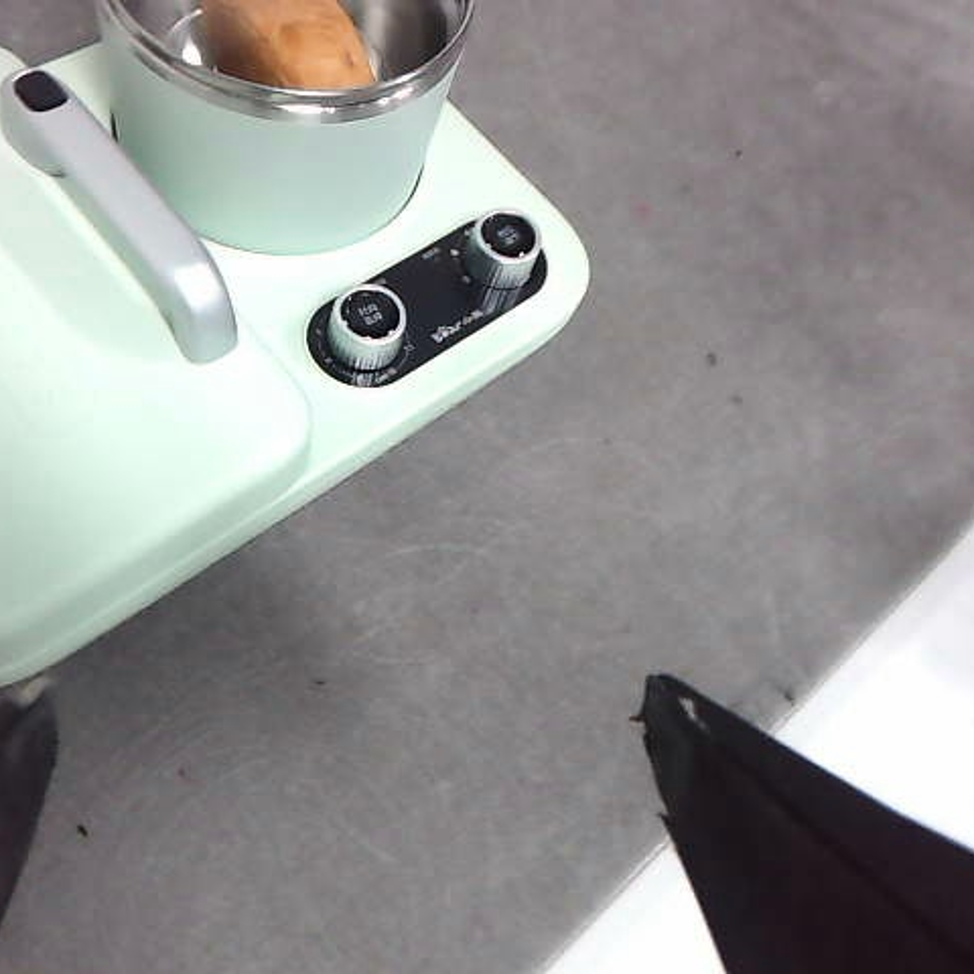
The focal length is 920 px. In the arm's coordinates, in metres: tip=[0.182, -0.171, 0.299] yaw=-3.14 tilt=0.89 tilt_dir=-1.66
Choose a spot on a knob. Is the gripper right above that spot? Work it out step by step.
Knob: at (370, 319)
Spot straight below the gripper: (278, 917)
Offset right in the image ≈ 0.027 m
Offset up in the image ≈ 0.226 m
Image right, in the arm's axes = (cos(yaw), sin(yaw)) = (cos(-3.14), sin(-3.14)) = (-1.000, -0.002)
Image up, in the arm's axes = (-sin(yaw), cos(yaw)) = (0.002, -1.000)
Move = offset right × image right + offset up × image up = 0.027 × (-1.000, -0.002) + 0.226 × (0.002, -1.000) = (-0.027, -0.226) m
New position = tip + move = (0.182, -0.171) + (-0.027, -0.226) = (0.155, -0.397) m
Length of the move = √((-0.027)² + (-0.226)²) = 0.228 m
Lined up (within 0.02 m)? 0.228 ≥ 0.02, so no
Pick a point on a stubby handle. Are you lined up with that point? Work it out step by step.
Stubby handle: at (49, 126)
Spot straight below the gripper: (278, 917)
Offset right in the image ≈ -0.102 m
Offset up in the image ≈ 0.259 m
Image right, in the arm's axes = (cos(yaw), sin(yaw)) = (cos(-3.14), sin(-3.14)) = (-1.000, -0.002)
Image up, in the arm's axes = (-sin(yaw), cos(yaw)) = (0.002, -1.000)
Move = offset right × image right + offset up × image up = -0.102 × (-1.000, -0.002) + 0.259 × (0.002, -1.000) = (0.103, -0.259) m
New position = tip + move = (0.182, -0.171) + (0.103, -0.259) = (0.285, -0.430) m
Length of the move = √(0.103² + (-0.259)²) = 0.279 m
Lined up (within 0.02 m)? 0.279 ≥ 0.02, so no
